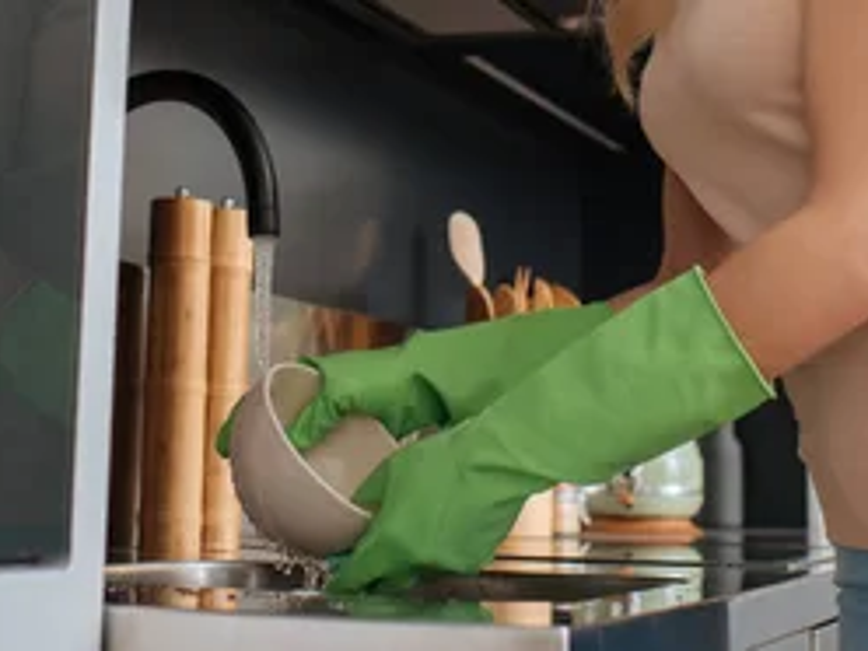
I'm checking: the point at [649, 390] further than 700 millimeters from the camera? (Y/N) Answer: Y.
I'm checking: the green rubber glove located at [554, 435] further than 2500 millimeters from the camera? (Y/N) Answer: N.
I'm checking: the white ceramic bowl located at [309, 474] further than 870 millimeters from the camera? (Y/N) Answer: Y.
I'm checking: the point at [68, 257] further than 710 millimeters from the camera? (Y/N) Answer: Y.
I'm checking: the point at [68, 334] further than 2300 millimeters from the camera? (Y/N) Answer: N.
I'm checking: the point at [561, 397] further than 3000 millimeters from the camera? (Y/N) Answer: N.
